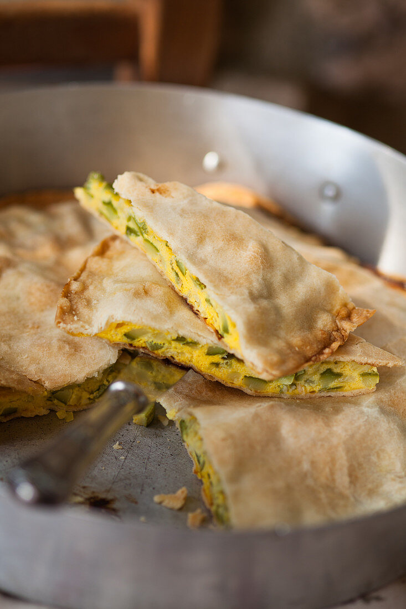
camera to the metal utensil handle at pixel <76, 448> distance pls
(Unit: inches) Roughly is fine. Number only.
12
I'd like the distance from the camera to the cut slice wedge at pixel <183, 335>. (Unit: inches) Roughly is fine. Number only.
15
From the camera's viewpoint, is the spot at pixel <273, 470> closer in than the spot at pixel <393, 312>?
Yes
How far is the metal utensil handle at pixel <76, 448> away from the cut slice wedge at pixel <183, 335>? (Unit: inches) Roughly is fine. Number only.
4
